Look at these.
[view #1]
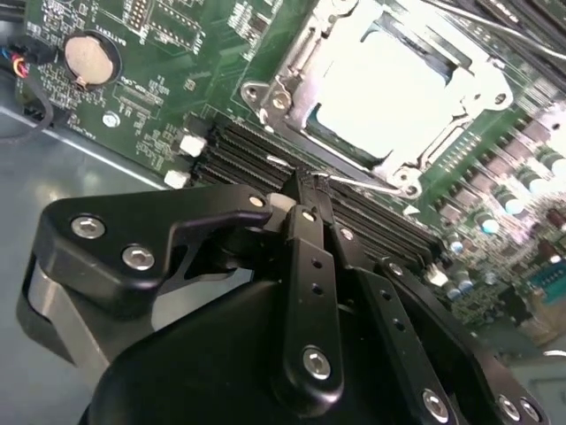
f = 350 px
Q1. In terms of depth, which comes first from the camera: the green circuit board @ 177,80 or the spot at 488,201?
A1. the green circuit board @ 177,80

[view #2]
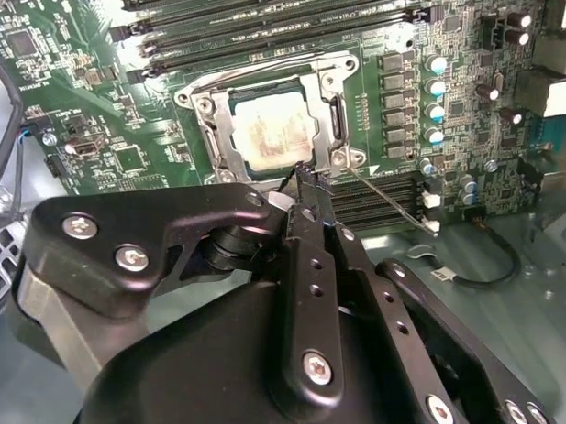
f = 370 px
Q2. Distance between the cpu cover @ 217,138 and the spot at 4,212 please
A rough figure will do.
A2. 17 centimeters

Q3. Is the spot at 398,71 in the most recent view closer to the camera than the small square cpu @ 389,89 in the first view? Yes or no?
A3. no

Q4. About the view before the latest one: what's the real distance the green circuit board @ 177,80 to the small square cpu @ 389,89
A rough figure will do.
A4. 9 centimeters

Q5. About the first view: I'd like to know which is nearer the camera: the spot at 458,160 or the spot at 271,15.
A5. the spot at 271,15

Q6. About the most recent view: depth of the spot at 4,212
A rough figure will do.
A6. 25 centimeters

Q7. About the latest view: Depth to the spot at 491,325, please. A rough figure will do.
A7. 19 centimeters

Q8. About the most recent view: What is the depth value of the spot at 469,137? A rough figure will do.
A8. 22 centimeters

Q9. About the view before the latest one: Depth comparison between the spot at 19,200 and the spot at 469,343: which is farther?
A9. the spot at 19,200

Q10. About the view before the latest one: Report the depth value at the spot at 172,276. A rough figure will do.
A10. 9 centimeters

